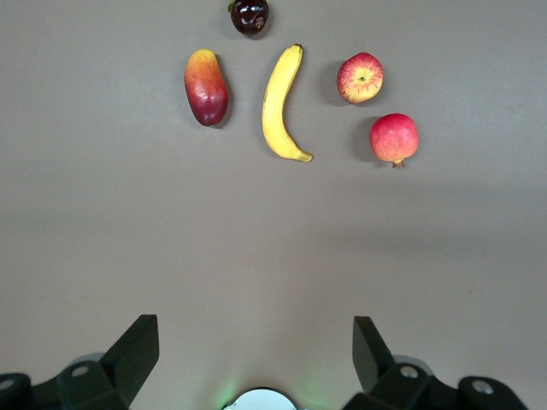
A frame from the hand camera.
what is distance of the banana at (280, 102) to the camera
54.4 cm.
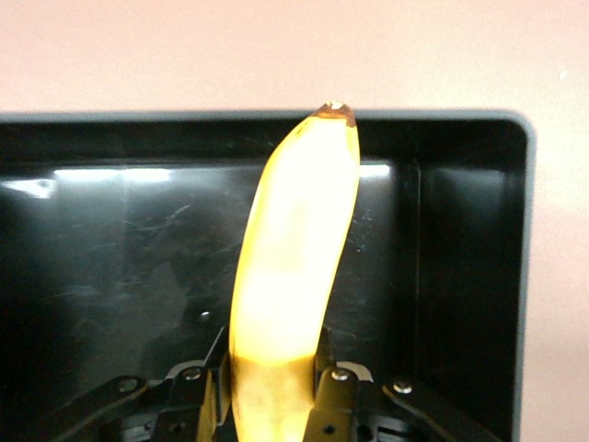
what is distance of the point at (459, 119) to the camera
15.1 cm.
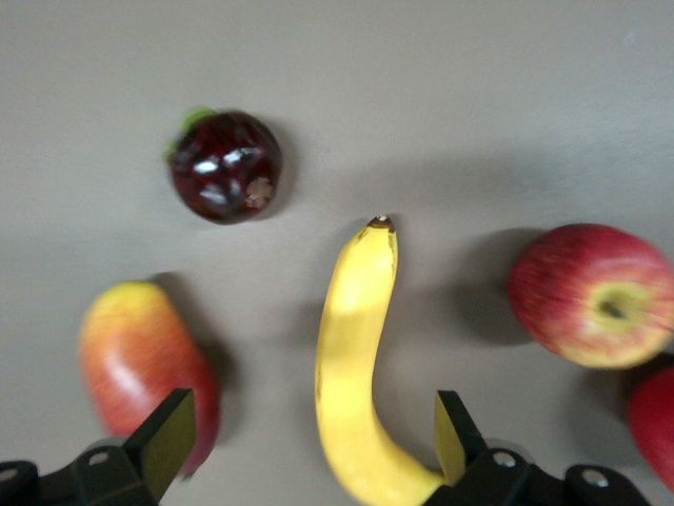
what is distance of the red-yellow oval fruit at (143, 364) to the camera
22.1 cm.
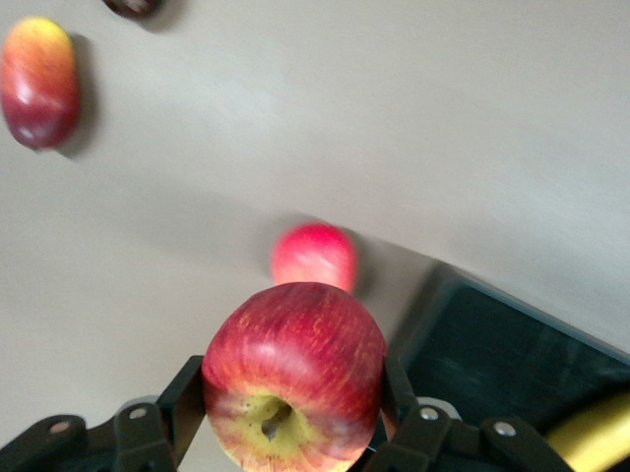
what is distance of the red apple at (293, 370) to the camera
12.1 cm.
